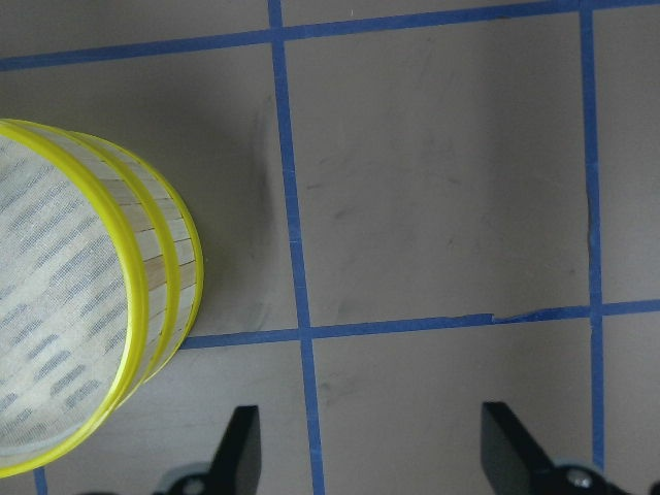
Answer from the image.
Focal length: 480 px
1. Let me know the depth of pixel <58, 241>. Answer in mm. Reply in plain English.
From the lens, pixel <58, 241> is about 297 mm away.
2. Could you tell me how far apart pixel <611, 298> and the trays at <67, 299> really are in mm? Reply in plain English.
Taking depth into account, pixel <611, 298> and the trays at <67, 299> are 400 mm apart.
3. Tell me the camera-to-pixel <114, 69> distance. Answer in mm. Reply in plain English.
The camera is separated from pixel <114, 69> by 370 mm.
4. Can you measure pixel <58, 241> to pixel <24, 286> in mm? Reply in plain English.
A string stretched from pixel <58, 241> to pixel <24, 286> would measure 38 mm.
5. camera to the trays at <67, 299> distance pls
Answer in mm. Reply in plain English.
In camera coordinates, the trays at <67, 299> has a depth of 301 mm.
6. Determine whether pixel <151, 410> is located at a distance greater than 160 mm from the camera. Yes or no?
Yes
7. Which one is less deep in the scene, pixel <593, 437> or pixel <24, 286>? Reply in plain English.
Looking at pixel <593, 437> and pixel <24, 286>, the camera sits closer to pixel <24, 286>.
